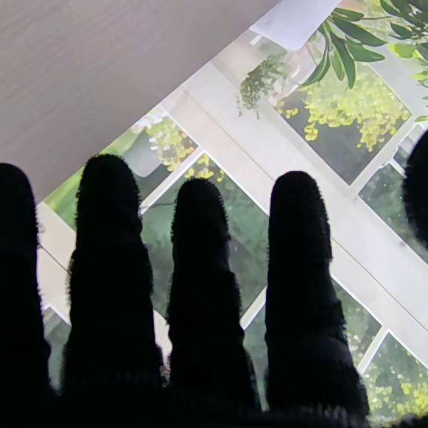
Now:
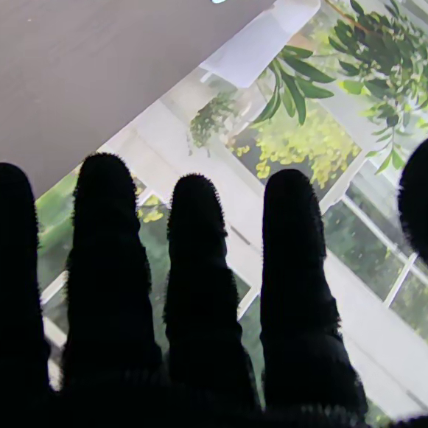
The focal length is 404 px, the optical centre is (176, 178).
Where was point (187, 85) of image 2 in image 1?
[237, 48]
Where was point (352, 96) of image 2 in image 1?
[403, 59]
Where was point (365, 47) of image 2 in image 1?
[417, 10]
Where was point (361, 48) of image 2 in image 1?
[414, 11]
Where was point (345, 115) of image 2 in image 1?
[395, 79]
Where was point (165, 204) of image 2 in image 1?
[215, 164]
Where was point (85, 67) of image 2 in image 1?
[156, 17]
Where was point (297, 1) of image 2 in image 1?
out of view
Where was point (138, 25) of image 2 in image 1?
out of view
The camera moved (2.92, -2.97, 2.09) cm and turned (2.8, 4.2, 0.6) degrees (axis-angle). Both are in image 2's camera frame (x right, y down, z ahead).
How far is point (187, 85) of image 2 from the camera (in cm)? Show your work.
Match in image 1: (237, 48)
Lens distortion: small
With the camera's turn undone = (237, 48) rotated by (-2.8, -4.2, -0.6) degrees = (205, 70)
Shift in x = 205 - 187 = 18 px
Pixels from centre = 205 - 176 = 29 px
Depth = (focal length * move right - pixels from centre * move ahead) / shift = (404 * 2.92 - 29 * 2.09) / 18 = (1179.68 - 60.61) / 18 = 1119.07 / 18 = 62.2 cm
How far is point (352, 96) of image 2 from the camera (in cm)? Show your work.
Match in image 1: (403, 59)
Lens distortion: small
With the camera's turn undone = (403, 59) rotated by (-2.8, -4.2, -0.6) degrees = (362, 82)
Shift in y = 82 - 96 = -14 px
Pixels from centre = 82 - 178 = -96 px
Depth = (focal length * move down - pixels from centre * move ahead) / shift = (404 * (-2.97) - (-96) * 2.09) / (-14) = (-1199.88 - (-200.64)) / (-14) = -999.24 / (-14) = 71.4 cm
